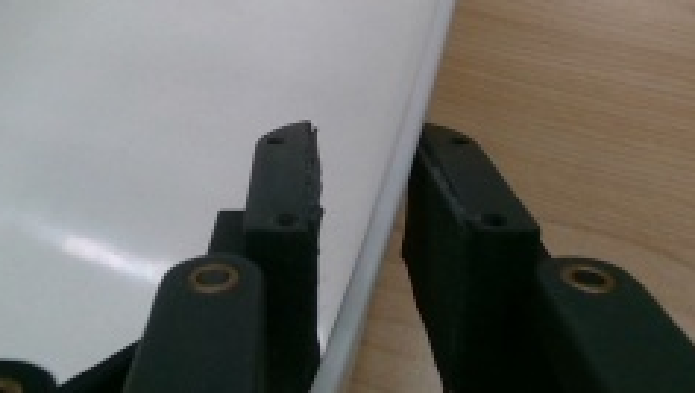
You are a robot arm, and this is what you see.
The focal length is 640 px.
Seen from the camera, the spot at (590, 241) lies at a depth of 18.3 centimetres.
The spot at (626, 39) and the spot at (19, 68) are 22.1 centimetres apart.
Seen from the camera, the spot at (626, 39) lies at a depth of 22.0 centimetres.
